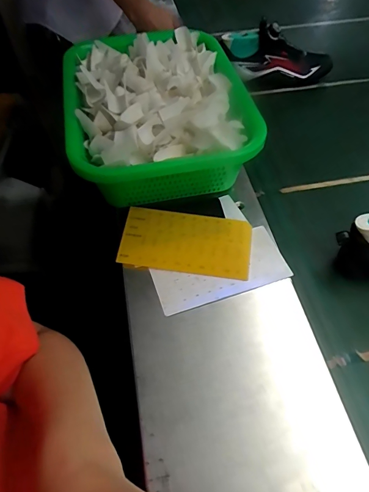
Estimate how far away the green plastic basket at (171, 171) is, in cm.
62.5
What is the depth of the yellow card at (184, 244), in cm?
53.9
